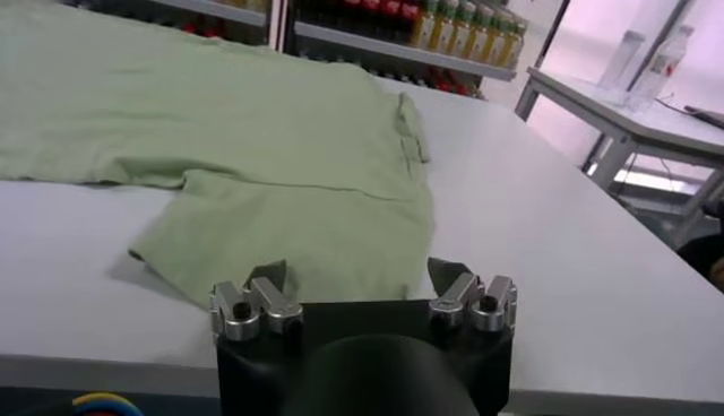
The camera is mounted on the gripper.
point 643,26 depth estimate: 1.92 meters
